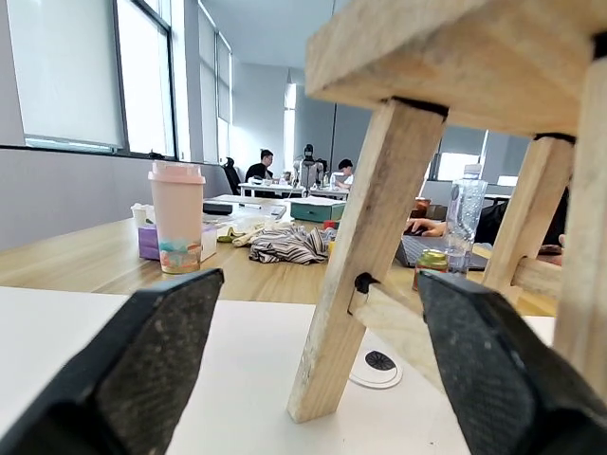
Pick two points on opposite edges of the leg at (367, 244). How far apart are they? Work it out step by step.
True size ≈ 20.3 cm
Edge pixels: (309, 419), (413, 107)
Size in the image = √((413 - 309)² + (419 - 107)²) = 329 px
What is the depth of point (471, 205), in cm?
52.8
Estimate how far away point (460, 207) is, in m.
0.528
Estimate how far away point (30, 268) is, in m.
0.439
